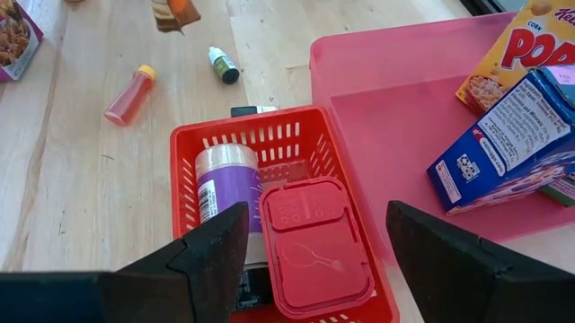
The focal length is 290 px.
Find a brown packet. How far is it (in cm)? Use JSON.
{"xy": [176, 13], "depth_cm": 33.8}
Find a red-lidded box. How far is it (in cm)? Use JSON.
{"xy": [320, 272], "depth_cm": 13.5}
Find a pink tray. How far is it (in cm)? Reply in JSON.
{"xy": [390, 73], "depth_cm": 28.8}
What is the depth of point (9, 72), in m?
0.283
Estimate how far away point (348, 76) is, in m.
0.279
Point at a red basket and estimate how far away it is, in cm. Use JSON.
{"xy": [288, 135], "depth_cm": 22.7}
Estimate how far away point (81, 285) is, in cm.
3.5
